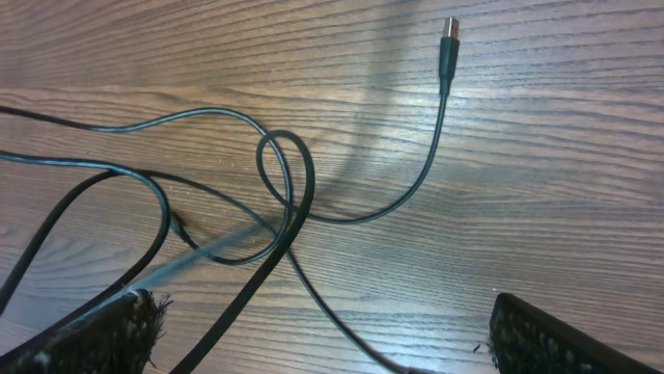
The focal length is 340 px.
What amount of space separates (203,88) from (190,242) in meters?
0.142

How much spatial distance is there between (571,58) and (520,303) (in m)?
0.200

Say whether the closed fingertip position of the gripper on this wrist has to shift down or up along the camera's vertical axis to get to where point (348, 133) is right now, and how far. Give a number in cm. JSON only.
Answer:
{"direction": "up", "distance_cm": 7.5}

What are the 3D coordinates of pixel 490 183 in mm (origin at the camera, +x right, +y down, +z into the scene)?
(112, -1, 233)

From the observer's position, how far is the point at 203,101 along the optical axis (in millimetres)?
297

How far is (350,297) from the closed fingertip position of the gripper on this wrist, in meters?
0.189

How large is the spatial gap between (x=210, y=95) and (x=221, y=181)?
0.076 metres

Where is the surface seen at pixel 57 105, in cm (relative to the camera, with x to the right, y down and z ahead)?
(-28.7, -8.4, 35.2)

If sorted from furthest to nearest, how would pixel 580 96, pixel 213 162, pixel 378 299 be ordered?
pixel 213 162 → pixel 378 299 → pixel 580 96

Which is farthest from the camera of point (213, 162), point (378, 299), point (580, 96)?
point (213, 162)

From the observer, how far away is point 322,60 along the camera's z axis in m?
0.260

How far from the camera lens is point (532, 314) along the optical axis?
7.7cm

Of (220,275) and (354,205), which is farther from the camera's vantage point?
(220,275)

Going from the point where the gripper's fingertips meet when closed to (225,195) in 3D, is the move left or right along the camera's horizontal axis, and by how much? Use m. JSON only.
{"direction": "left", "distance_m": 0.092}

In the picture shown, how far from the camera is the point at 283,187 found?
282 millimetres

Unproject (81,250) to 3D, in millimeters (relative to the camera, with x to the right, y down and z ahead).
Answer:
(-271, 72, 365)

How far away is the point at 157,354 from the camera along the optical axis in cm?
34.7

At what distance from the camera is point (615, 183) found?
0.693 feet

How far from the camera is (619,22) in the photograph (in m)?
0.202

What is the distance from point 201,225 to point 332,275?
131 mm

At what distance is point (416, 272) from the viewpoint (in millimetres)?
256

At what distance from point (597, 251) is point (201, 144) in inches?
12.29

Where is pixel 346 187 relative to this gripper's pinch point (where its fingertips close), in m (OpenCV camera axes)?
(0.014, -0.033, 0.171)

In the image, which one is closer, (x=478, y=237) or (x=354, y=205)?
(x=478, y=237)

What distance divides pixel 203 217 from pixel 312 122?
13.7cm

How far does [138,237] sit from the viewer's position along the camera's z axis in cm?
33.7
